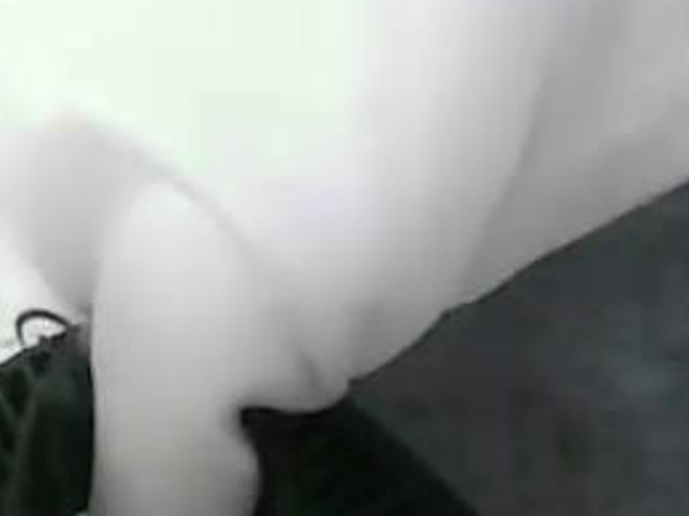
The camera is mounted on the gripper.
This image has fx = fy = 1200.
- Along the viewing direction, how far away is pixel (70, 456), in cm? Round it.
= 12
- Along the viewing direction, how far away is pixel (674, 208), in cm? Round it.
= 20
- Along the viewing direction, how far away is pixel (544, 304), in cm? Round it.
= 20
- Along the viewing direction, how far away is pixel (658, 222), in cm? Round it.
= 20
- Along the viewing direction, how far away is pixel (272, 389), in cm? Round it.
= 12
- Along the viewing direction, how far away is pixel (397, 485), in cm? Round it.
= 11
